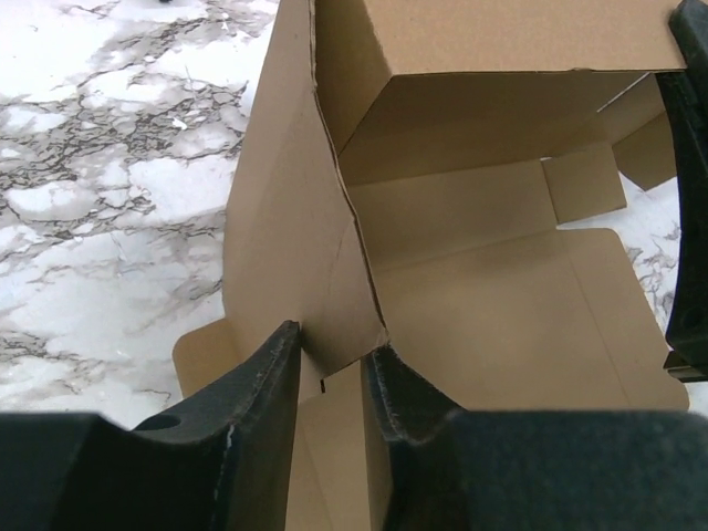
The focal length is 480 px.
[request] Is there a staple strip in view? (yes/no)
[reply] No.
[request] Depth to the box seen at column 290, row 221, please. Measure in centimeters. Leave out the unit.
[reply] 15.3
